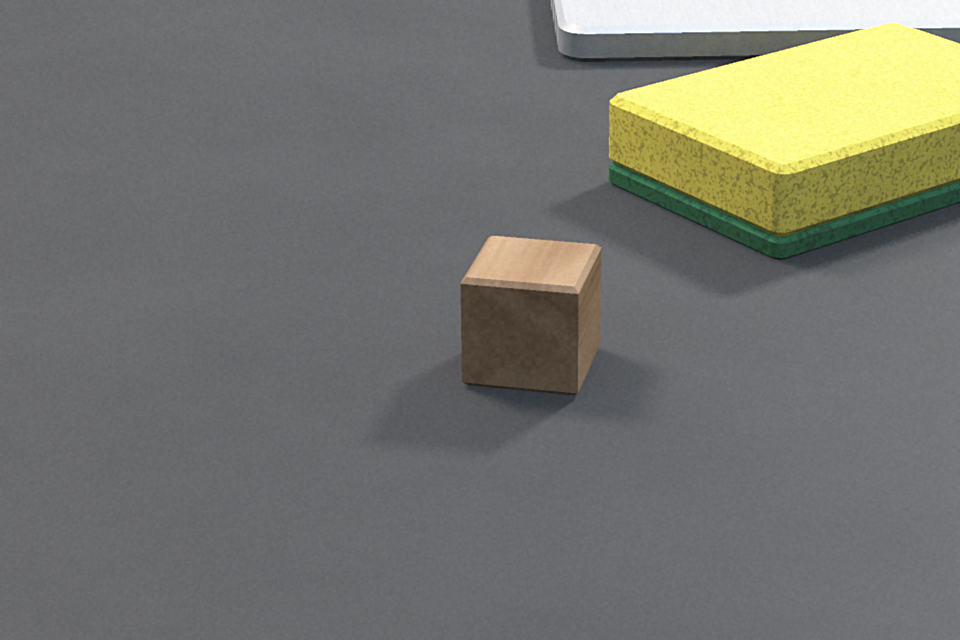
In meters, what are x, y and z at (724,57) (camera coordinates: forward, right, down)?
(0.762, 0.078, -0.083)

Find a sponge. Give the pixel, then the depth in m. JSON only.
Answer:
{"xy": [799, 140], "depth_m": 0.622}

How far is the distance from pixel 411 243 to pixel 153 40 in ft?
0.641

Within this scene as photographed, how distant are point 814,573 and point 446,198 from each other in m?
0.215

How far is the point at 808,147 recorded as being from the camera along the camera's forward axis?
617 millimetres

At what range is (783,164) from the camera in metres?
0.607

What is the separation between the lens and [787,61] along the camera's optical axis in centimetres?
68.0

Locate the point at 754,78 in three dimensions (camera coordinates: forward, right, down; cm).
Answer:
(66.7, 7.6, -6.7)

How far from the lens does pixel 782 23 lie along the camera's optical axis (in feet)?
2.489

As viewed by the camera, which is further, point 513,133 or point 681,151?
point 513,133

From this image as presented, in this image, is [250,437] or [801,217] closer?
[250,437]

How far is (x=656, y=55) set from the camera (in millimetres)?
760

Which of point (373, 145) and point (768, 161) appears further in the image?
point (373, 145)

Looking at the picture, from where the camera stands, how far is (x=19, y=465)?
519mm

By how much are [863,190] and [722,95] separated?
5.3cm

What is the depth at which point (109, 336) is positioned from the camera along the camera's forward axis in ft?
1.899

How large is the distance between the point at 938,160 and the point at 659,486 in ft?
0.570

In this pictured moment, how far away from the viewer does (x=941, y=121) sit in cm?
63.6
